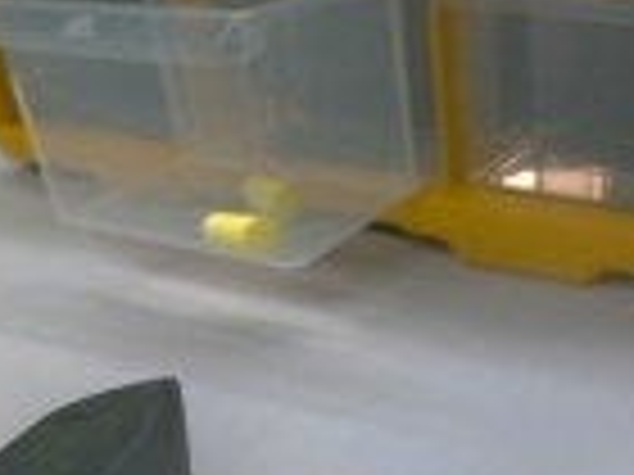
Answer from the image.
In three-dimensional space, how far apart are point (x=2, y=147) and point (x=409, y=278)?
24.2 cm
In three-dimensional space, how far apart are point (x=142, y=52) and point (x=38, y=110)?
7.3 cm
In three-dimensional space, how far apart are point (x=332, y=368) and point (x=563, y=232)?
9.2 cm
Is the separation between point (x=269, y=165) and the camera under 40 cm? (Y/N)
Y
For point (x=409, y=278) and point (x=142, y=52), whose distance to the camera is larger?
point (x=409, y=278)
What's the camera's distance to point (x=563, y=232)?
33.0 cm
